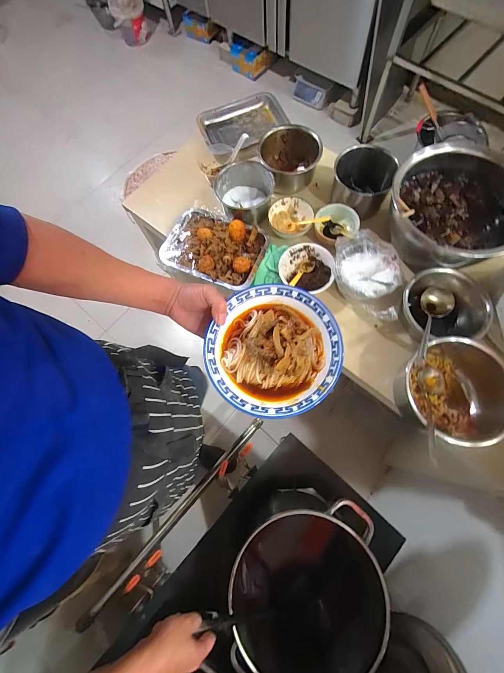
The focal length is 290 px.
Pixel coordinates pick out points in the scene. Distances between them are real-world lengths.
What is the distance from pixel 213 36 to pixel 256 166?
206.4 cm

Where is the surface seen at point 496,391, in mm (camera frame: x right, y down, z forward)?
(435, 97, 524)

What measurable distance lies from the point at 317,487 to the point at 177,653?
1.974 feet

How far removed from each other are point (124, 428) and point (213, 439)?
3.424 feet

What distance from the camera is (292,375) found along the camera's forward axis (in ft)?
1.411

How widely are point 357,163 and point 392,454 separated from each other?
113.3 cm

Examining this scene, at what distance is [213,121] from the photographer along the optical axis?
90.6 centimetres

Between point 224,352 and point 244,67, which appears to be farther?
point 244,67

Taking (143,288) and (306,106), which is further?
(306,106)

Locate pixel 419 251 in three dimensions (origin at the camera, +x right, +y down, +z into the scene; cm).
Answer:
(37.9, -19.3, 66.4)

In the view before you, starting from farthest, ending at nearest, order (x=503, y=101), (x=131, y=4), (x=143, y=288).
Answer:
(x=131, y=4), (x=503, y=101), (x=143, y=288)

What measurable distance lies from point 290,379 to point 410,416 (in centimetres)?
97.9

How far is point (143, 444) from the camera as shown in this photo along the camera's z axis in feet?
1.289

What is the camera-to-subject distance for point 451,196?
0.694 metres

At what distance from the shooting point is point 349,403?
4.248 feet

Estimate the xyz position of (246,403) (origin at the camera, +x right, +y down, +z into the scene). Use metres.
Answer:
(-0.007, 0.094, 0.408)

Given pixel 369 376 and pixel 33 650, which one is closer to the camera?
pixel 369 376

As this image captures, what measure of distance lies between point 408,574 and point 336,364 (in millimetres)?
729

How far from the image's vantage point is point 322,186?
845mm

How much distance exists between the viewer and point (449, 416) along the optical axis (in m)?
0.621

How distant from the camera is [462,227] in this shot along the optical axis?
0.667 m

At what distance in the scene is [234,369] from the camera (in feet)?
1.434

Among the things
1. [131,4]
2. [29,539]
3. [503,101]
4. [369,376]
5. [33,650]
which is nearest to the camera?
[29,539]
